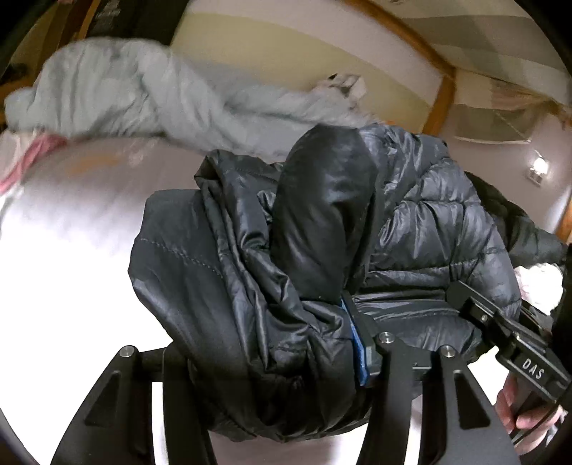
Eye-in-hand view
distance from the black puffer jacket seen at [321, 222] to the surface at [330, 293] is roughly 29 millimeters
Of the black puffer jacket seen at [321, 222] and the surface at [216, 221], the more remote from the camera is the surface at [216, 221].
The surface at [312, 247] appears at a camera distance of 85 millimeters.
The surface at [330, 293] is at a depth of 88 millimeters.
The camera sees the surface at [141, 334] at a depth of 153 millimeters.
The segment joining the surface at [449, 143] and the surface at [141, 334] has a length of 1513 millimeters.
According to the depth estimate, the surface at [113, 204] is 262 millimeters from the camera.
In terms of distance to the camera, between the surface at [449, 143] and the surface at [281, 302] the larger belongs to the surface at [449, 143].
